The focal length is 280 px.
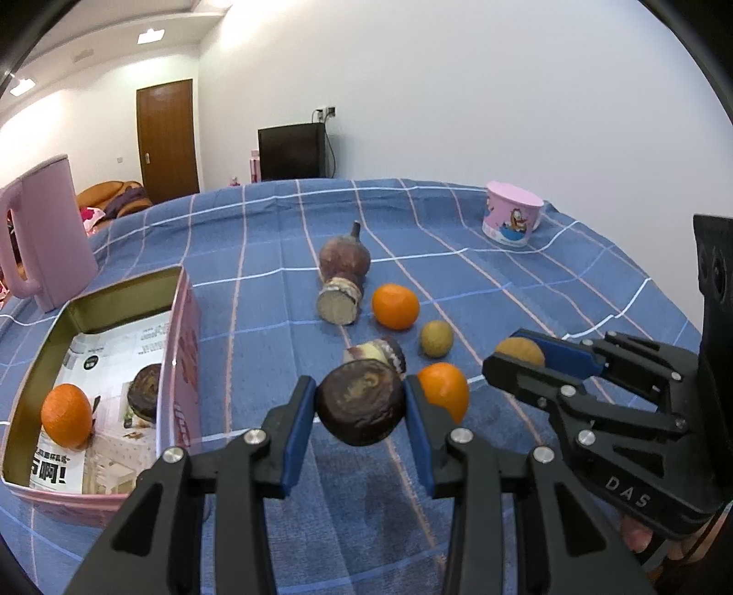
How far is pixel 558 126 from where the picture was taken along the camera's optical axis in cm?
63.4

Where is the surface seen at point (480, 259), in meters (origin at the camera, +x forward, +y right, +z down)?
(0.324, 0.154, -0.068)

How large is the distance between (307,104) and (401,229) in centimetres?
173.8

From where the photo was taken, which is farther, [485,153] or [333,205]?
[485,153]

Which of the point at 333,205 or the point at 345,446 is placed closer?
the point at 345,446

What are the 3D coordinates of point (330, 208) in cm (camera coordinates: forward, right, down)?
(40.5, -4.3, -16.0)

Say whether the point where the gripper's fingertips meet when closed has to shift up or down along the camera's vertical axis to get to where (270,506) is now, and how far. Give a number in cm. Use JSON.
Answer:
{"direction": "down", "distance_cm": 5.9}

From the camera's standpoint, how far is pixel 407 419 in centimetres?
10.4

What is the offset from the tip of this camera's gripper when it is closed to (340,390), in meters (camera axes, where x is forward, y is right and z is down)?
(-0.021, -0.007, -0.004)

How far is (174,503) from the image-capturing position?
1.79 inches

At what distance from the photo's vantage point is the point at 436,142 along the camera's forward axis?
105.5cm

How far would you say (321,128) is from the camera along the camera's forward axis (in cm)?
134.8

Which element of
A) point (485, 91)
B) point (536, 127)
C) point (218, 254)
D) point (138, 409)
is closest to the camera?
point (138, 409)

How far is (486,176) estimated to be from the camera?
97.0 cm

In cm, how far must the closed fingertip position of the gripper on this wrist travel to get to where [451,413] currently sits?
5.3

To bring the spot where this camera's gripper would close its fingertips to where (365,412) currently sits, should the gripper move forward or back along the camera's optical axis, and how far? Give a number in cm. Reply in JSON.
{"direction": "back", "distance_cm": 3.0}

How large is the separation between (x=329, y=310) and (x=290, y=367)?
0.058m

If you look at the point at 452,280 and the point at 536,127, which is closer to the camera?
the point at 452,280

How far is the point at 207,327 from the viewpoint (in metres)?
0.214

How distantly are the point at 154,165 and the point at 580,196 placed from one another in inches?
181.01

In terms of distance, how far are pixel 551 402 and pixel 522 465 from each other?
44 mm

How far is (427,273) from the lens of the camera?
29.7 centimetres

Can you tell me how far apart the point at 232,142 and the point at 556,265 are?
10.565ft

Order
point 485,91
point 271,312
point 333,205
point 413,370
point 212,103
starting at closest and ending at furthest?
point 413,370 < point 271,312 < point 333,205 < point 485,91 < point 212,103

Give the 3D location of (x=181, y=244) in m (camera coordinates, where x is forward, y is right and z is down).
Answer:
(0.346, -0.262, -0.102)

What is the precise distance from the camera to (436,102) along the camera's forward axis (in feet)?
3.096

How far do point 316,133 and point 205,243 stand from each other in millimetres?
1380
